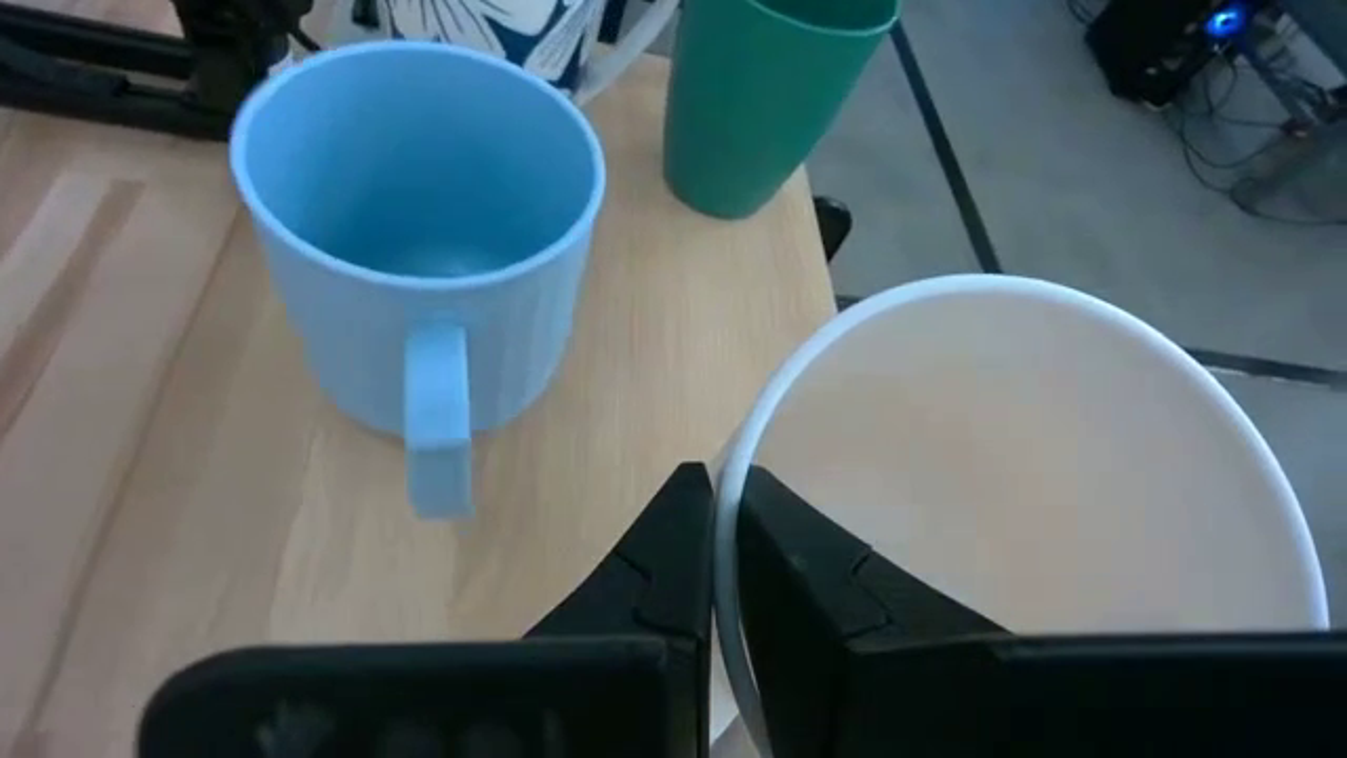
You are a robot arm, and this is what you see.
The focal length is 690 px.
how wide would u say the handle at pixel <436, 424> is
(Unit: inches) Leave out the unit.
0.5
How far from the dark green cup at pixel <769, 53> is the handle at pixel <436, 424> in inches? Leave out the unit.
6.8
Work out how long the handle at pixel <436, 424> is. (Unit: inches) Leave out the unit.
1.8
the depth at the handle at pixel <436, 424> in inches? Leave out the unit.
5.6
